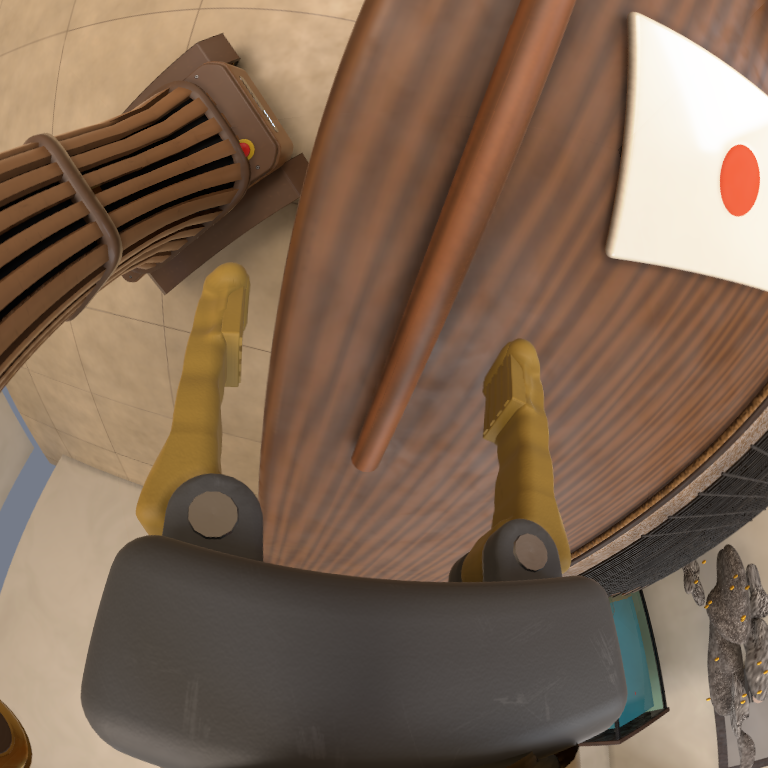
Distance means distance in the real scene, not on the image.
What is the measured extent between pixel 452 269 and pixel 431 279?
1.0 cm

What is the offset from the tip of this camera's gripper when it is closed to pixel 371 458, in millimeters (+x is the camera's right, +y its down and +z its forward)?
(-6, 70, 86)

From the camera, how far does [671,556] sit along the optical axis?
45.2cm

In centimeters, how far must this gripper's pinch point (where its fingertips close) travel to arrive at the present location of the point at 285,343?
7.3

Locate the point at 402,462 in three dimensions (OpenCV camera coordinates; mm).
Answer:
(14, 59, 256)

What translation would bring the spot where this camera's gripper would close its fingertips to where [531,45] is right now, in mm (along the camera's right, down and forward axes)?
(54, -97, -62)

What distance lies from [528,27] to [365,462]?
0.244m

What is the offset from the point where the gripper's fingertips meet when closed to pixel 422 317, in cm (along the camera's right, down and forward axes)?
(2.0, -0.7, 1.8)

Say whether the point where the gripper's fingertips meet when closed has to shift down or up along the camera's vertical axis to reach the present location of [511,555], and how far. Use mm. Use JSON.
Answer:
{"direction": "down", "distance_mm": 58}

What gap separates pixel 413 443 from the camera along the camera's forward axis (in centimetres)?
24.1

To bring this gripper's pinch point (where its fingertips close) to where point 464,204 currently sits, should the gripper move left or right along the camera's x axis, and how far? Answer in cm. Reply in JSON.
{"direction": "right", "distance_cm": 3.3}

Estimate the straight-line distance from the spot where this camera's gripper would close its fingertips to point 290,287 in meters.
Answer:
0.059

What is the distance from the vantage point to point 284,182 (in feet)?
2.093

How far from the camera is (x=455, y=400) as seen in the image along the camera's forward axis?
21.3cm

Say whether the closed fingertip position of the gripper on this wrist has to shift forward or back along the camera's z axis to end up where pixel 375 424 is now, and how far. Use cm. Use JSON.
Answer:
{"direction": "forward", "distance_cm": 6.6}

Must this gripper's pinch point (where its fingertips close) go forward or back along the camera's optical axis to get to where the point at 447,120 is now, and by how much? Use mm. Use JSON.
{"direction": "back", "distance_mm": 24}

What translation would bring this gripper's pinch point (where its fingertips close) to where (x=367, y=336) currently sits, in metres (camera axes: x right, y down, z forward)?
(-0.006, -0.003, 0.048)

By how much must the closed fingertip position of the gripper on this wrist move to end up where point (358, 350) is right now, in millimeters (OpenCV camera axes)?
(-11, 4, 54)

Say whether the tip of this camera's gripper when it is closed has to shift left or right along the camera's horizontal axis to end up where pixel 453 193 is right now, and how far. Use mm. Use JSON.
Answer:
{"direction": "right", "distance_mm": 29}
